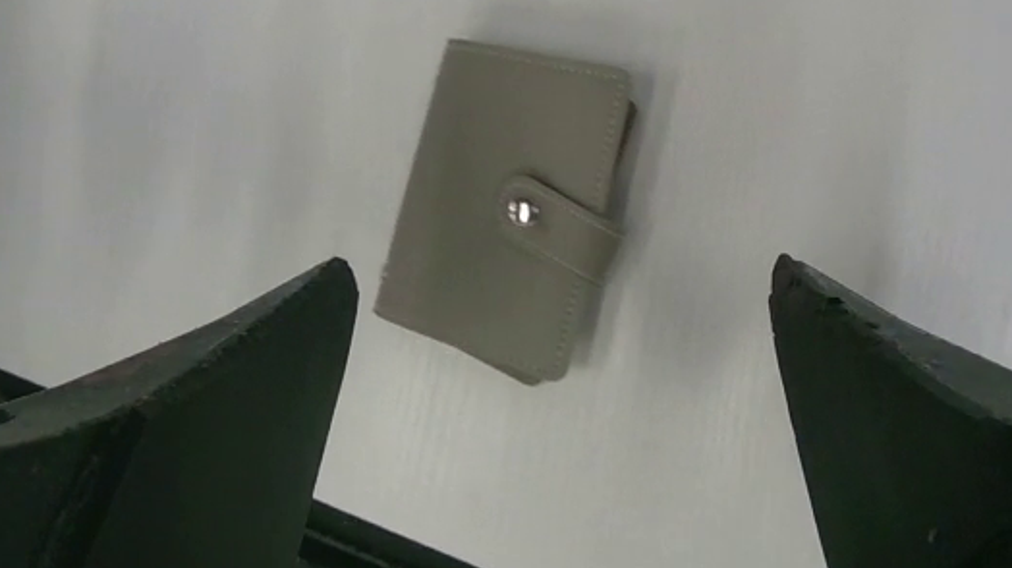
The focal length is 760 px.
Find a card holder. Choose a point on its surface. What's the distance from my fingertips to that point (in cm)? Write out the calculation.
Where the fingertips would meet: pixel (562, 277), depth ≈ 14.9 cm
Card holder: pixel (506, 240), depth ≈ 25.1 cm
Forward = object depth − fingertip depth = 25.1 − 14.9 = 10.2 cm
Right of the fingertips ≈ -2.1 cm
Down from the fingertips ≈ 0.2 cm
Distance = √(forward² + right² + down²) = √(10.2² + (-2.1)² + 0.2²) = 10.4 cm
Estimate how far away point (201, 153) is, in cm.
33.3
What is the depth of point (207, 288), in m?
0.325
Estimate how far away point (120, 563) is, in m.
0.072
